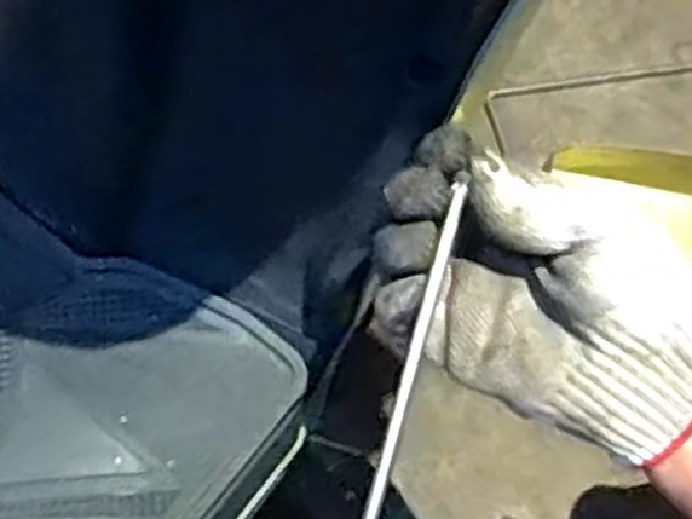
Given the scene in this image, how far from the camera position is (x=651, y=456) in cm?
36.2

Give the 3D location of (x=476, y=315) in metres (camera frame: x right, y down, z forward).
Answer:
(0.049, 0.021, 0.383)

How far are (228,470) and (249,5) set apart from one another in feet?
0.829

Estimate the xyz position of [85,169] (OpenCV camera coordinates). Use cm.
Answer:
(-14.6, -5.0, 51.9)

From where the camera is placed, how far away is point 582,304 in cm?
35.3

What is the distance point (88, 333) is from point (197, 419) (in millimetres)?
78

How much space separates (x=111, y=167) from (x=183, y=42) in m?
0.111

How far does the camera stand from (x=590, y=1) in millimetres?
1182

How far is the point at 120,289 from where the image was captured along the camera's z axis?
1.775 feet

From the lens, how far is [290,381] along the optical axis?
54.0 centimetres

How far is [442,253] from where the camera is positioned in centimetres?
35.1

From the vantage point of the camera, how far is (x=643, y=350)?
34.8 centimetres

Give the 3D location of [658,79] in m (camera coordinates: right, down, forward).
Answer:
(0.347, -0.205, 1.108)

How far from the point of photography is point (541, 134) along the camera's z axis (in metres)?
1.045

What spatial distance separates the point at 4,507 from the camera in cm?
48.1
